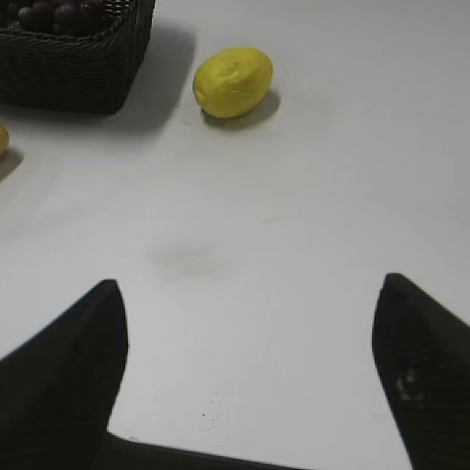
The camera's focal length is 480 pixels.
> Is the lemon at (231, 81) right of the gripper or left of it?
left
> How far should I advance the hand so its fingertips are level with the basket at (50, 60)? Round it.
32 centimetres
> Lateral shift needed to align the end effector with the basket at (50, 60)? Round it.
left by 16 centimetres
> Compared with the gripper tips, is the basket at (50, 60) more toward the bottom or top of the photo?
top
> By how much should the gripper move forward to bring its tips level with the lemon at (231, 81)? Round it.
35 centimetres
